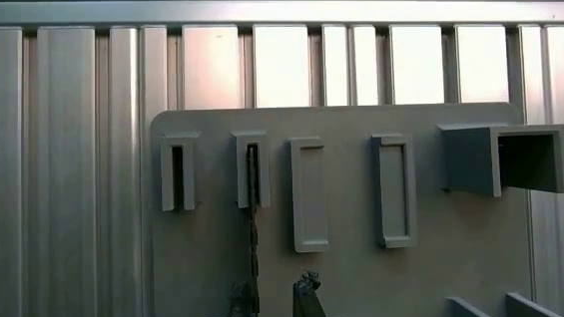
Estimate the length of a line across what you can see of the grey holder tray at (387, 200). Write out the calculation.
Real size ~ 21.0 cm
Edges: (153, 231), (527, 231)
Size in the image = 527 - 153 = 374 px
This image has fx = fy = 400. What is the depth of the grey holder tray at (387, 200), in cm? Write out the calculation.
Depth = focal length * real size / size in the image = 400 * 21.0 / 374 = 22.5 cm
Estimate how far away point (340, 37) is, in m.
0.226
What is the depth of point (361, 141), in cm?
21.7
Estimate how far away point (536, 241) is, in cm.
22.5
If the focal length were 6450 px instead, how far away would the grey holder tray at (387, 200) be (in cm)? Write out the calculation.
Depth = focal length * real size / size in the image = 6450 * 21.0 / 374 = 362.2 cm
